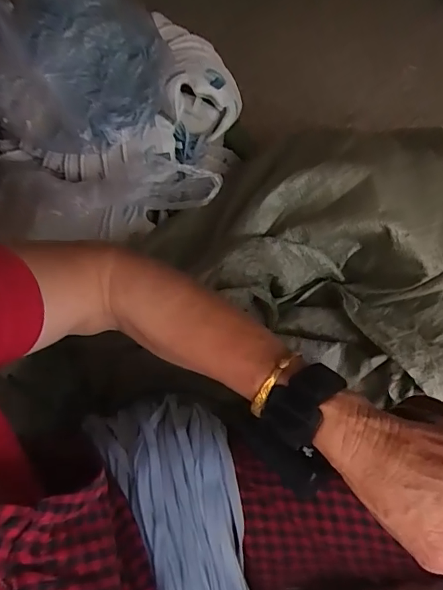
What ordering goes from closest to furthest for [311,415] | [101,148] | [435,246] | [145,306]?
[311,415]
[145,306]
[435,246]
[101,148]

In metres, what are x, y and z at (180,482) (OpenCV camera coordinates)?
(-0.031, 0.142, 0.341)

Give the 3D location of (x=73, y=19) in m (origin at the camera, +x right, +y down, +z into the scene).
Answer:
(-0.241, -0.448, 0.756)

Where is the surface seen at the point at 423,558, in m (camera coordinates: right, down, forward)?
(0.112, 0.146, 0.246)

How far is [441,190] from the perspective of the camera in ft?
2.104

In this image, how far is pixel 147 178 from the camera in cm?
73.8

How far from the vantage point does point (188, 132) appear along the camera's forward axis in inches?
30.90

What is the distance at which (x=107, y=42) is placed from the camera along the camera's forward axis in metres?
0.705

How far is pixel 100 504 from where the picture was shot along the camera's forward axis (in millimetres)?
273

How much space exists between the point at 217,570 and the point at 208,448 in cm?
8.4

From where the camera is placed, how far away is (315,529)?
32.0cm

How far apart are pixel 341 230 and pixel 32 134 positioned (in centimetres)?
52.0

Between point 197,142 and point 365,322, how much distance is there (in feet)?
1.418

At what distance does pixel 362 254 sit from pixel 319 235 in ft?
0.266

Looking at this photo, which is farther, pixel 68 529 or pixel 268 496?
pixel 268 496

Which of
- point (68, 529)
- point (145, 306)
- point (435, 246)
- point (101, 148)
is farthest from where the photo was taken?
point (101, 148)

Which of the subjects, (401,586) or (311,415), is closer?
(311,415)

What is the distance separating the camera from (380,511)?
254mm

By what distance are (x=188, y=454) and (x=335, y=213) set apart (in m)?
0.432

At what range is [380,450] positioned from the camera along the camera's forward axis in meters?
0.260

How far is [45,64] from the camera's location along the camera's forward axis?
2.316 feet

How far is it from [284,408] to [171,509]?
0.408 ft

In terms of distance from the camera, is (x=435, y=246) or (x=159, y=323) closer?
(x=159, y=323)
